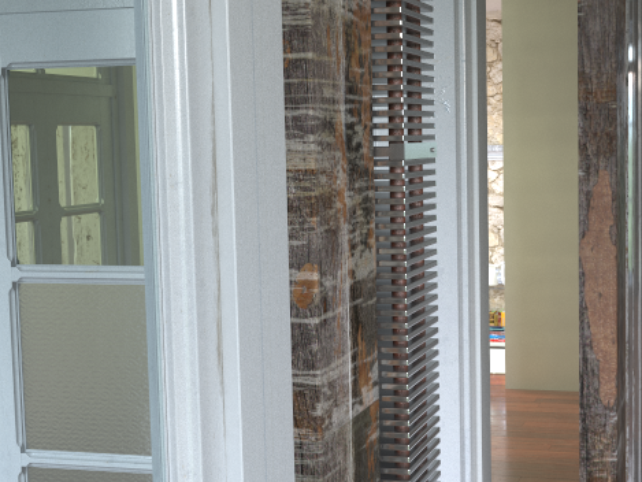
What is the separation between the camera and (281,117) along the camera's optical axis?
0.85 meters

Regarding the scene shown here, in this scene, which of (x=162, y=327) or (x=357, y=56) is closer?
(x=162, y=327)

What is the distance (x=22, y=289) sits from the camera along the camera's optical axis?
23.5 inches

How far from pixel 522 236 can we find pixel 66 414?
8370mm

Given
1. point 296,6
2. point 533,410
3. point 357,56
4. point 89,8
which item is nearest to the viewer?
point 89,8

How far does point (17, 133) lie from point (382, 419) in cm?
53

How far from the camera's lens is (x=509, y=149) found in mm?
8820

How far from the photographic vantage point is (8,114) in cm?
59

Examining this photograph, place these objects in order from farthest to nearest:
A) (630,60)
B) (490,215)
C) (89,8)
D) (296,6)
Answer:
1. (490,215)
2. (630,60)
3. (296,6)
4. (89,8)

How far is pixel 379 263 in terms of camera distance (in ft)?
3.37

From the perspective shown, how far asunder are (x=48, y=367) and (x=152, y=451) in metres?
0.13

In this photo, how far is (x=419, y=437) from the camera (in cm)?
107

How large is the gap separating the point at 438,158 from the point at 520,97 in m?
6.47

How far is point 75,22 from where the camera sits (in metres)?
0.64

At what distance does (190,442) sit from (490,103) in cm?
1035

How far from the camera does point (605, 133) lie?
6.85 ft

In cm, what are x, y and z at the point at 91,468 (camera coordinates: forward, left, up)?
(66, 12, -12)

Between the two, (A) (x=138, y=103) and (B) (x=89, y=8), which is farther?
(A) (x=138, y=103)

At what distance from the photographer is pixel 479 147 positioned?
2481 millimetres

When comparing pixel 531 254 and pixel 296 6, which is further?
pixel 531 254

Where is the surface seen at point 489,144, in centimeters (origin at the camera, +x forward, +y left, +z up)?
(1091, -153, 87)

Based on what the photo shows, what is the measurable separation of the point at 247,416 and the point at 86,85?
0.25 m

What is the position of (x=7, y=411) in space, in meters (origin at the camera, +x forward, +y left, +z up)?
(0.58, 0.15, -0.08)
